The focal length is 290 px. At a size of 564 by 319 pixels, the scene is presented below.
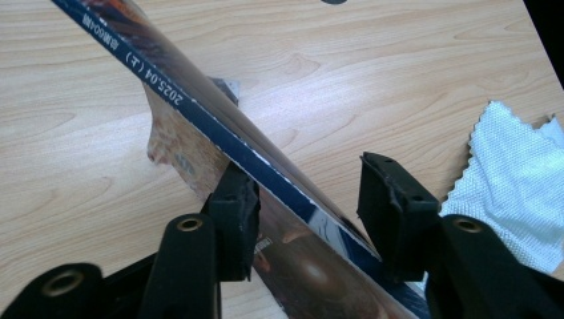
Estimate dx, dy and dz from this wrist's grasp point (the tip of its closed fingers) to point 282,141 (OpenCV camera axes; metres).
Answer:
(-0.009, -0.025, 0.161)

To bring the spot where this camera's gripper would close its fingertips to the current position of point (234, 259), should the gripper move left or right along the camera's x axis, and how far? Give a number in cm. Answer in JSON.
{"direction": "left", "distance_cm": 2.2}

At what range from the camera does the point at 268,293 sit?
247mm

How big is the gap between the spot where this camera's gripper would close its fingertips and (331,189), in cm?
16.6

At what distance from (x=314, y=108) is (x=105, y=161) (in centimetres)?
19.4

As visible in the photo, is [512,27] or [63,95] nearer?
[63,95]

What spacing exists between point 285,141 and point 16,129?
225 mm

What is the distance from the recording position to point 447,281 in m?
0.067

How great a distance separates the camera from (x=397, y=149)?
29.4 centimetres

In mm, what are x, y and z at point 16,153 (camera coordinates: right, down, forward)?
(-216, -5, 233)

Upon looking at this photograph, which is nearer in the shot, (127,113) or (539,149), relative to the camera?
(127,113)

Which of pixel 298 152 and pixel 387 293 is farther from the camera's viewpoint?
pixel 298 152

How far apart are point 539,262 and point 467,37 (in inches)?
10.02

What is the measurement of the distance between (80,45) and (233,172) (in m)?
0.257

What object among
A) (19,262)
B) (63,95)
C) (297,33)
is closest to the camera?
(19,262)

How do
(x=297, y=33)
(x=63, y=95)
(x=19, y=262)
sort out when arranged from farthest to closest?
(x=297, y=33) → (x=63, y=95) → (x=19, y=262)

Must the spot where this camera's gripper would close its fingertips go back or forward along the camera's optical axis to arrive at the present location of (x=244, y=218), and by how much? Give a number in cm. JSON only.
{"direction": "back", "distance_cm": 3.6}

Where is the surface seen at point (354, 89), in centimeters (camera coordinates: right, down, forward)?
(7.4, -7.3, 29.8)

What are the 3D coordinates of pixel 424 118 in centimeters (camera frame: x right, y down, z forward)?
(15.2, -4.4, 30.6)

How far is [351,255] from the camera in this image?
8.3 centimetres

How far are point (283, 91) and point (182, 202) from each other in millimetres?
141

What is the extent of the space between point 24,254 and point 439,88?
0.414 metres

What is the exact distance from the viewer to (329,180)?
0.275 m

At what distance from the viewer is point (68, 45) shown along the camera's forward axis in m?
0.255

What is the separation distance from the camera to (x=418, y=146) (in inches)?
11.76

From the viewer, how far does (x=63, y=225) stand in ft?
0.753

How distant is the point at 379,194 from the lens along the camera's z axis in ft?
0.289
